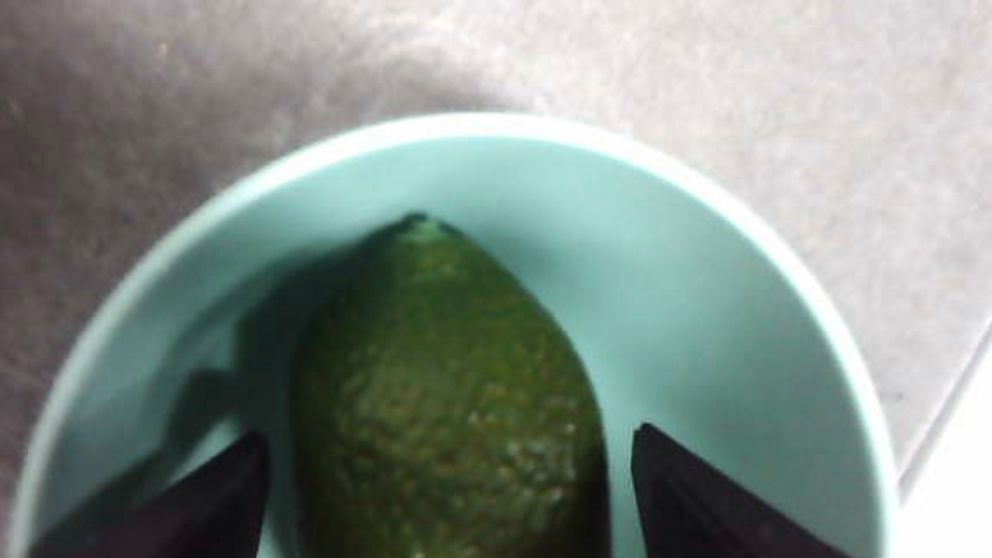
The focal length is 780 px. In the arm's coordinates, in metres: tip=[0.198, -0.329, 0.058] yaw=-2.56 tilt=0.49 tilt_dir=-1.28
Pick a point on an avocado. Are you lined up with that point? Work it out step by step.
Avocado: pixel (450, 443)
Spot straight below the gripper: (460, 450)
Offset right in the image ≈ -0.004 m
Offset up in the image ≈ 0.004 m
Image right, in the arm's axes = (cos(yaw), sin(yaw)) = (cos(-2.56), sin(-2.56)) = (-0.836, -0.549)
Image up, in the arm's axes = (-sin(yaw), cos(yaw)) = (0.549, -0.836)
Move = offset right · image right + offset up · image up = -0.004 · (-0.836, -0.549) + 0.004 · (0.549, -0.836) = (0.006, -0.001) m
Goal = tip + move = (0.198, -0.329) + (0.006, -0.001) = (0.204, -0.330) m
Length of the move = √(0.006² + (-0.001)²) = 0.006 m
Lined up (within 0.02 m)? 0.006 < 0.02, so yes
